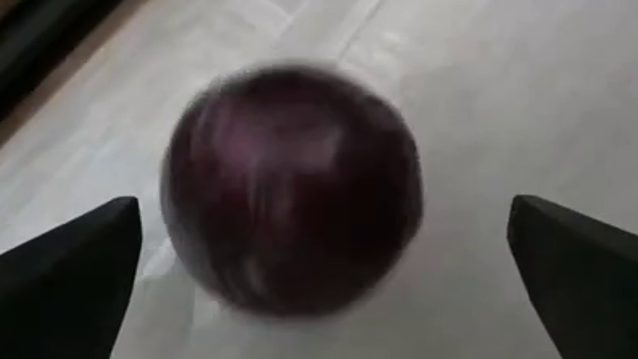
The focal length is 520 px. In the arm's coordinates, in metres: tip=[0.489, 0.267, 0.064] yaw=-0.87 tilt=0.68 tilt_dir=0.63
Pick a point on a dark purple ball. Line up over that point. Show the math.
Dark purple ball: at (292, 189)
Spot straight below the gripper: (321, 228)
Offset right in the image ≈ -0.007 m
Offset up in the image ≈ 0.009 m
Image right, in the arm's axes = (cos(yaw), sin(yaw)) = (cos(-0.87), sin(-0.87)) = (0.645, -0.764)
Image up, in the arm's axes = (-sin(yaw), cos(yaw)) = (0.764, 0.645)
Move = offset right · image right + offset up · image up = -0.007 · (0.645, -0.764) + 0.009 · (0.764, 0.645) = (0.002, 0.011) m
Goal = tip + move = (0.489, 0.267) + (0.002, 0.011) = (0.491, 0.278) m
Distance to move = √(0.002² + 0.011²) = 0.011 m
Lined up to begin with (within 0.02 m)? 0.011 < 0.02, so yes
